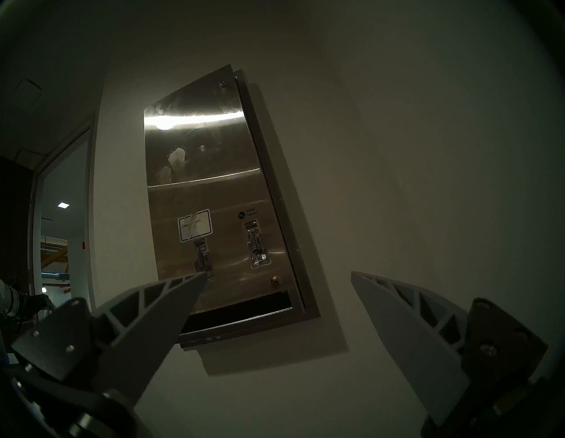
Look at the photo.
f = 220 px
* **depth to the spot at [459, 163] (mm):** 396
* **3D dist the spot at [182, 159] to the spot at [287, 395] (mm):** 580
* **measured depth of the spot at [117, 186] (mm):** 631
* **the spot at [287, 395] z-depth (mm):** 386
